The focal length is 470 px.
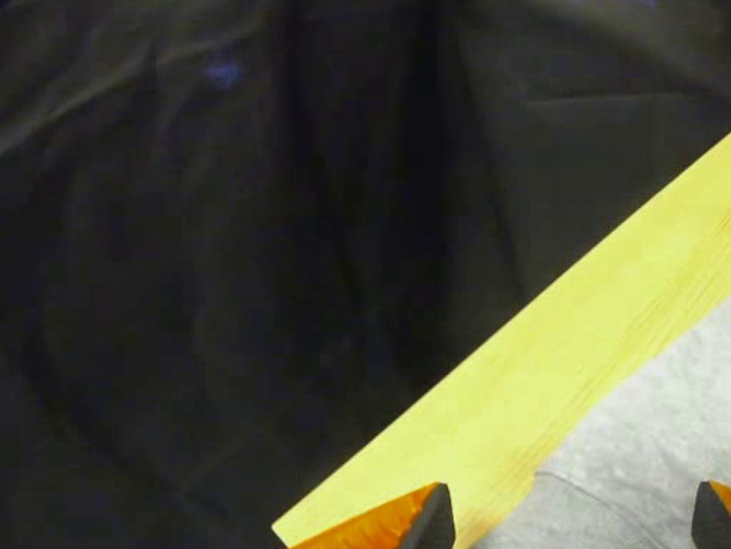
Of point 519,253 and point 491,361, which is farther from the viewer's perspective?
point 519,253

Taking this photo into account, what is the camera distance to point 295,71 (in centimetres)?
41.3

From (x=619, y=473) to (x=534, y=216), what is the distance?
584 mm

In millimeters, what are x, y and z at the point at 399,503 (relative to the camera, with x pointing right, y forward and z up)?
(4, 126, -78)

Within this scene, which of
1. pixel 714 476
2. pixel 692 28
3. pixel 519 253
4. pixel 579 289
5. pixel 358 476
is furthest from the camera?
pixel 519 253

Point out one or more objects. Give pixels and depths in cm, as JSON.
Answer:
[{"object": "wooden table", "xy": [632, 298], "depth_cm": 22.7}]

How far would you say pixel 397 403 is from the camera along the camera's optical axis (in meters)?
0.618

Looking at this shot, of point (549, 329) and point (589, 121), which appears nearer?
point (549, 329)

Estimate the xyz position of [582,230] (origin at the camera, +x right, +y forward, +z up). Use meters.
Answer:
(0.328, 0.646, 0.081)

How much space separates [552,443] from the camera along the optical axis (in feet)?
0.560

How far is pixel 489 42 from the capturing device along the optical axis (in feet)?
1.787

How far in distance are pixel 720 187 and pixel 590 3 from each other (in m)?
0.360

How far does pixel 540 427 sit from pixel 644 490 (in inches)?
2.31

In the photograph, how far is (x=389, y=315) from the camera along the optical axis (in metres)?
0.583

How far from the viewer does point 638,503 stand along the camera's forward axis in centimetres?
12.5

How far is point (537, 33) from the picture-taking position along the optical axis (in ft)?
1.678

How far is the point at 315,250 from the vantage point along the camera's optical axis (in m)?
0.491

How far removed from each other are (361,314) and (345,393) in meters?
0.112
